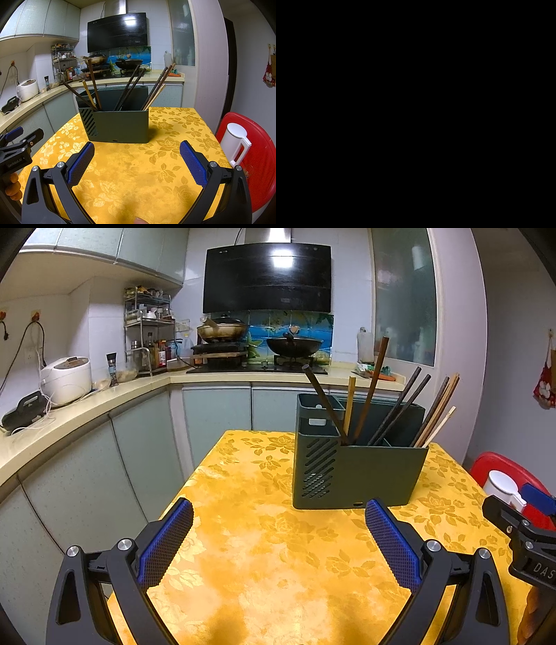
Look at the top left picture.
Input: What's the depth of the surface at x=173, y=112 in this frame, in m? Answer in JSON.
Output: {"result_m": 0.499}
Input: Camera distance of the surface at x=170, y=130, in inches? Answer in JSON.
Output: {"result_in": 14.6}
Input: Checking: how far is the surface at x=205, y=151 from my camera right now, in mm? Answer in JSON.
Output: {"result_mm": 259}
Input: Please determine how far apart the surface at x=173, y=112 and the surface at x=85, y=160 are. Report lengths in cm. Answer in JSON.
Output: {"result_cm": 47.8}
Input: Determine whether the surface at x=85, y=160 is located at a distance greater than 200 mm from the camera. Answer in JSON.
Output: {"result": false}
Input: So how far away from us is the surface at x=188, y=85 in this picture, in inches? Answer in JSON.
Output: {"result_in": 31.1}
